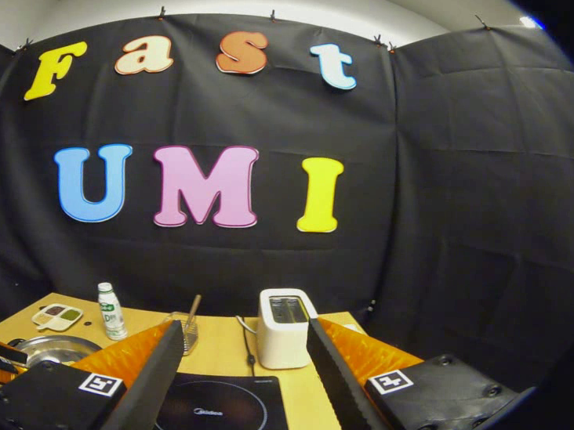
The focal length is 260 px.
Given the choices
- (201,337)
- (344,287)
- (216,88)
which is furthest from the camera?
(344,287)

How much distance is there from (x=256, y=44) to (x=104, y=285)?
3.725 ft

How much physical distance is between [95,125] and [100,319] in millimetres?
784

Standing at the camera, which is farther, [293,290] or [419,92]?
[419,92]

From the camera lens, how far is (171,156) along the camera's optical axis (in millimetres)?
786

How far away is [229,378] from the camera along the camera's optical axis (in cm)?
40.0

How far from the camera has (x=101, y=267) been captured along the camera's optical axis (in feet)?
2.45

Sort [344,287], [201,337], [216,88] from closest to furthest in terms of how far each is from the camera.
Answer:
[201,337] < [216,88] < [344,287]

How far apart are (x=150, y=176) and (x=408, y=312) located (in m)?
1.16

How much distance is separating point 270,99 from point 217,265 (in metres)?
0.73

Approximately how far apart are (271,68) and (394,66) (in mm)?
658

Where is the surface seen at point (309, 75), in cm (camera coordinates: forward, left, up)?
(88.9, -11.6, 64.4)

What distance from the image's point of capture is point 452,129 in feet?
2.53

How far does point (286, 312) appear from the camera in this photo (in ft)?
1.72

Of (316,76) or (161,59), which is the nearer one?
(161,59)

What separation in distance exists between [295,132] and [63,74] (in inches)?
40.52

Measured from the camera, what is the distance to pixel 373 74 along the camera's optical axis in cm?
96.2

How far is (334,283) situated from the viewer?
3.242 feet

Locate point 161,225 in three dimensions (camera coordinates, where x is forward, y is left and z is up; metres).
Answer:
(0.801, 0.437, -0.046)

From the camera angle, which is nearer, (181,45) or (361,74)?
(181,45)

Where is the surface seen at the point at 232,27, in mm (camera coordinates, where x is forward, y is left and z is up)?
(797, 192, 936)

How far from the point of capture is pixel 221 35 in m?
0.78

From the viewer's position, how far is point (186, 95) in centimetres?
77.8
